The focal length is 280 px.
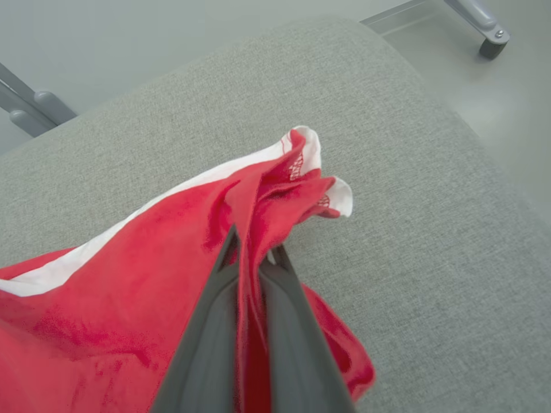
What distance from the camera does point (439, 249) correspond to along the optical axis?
195mm

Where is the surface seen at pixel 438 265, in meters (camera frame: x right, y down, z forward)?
(0.103, 0.038, 0.191)

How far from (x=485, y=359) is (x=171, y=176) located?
24.1 centimetres

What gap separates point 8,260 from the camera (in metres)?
0.210

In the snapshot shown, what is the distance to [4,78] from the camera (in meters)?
0.469

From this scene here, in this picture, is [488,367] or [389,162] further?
[389,162]

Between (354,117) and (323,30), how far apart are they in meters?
0.127

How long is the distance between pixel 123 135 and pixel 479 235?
0.294 meters

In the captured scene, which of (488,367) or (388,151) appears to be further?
(388,151)

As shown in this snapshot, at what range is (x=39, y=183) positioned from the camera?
0.242 m

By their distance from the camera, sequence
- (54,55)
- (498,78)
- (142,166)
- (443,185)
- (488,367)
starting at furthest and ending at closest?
(498,78), (54,55), (142,166), (443,185), (488,367)

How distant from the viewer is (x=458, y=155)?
224mm

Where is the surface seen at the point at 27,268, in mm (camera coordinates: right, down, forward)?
(-193, 49, 197)

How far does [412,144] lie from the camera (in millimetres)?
228

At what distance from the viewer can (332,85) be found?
10.05 inches

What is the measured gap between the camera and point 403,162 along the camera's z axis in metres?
0.221

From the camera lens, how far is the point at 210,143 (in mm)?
239

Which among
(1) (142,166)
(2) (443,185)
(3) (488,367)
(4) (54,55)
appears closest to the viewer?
(3) (488,367)

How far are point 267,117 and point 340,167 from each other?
76 mm

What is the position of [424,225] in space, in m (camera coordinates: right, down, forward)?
(0.099, 0.012, 0.201)

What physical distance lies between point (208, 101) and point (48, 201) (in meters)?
0.172

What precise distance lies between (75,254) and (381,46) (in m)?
0.325
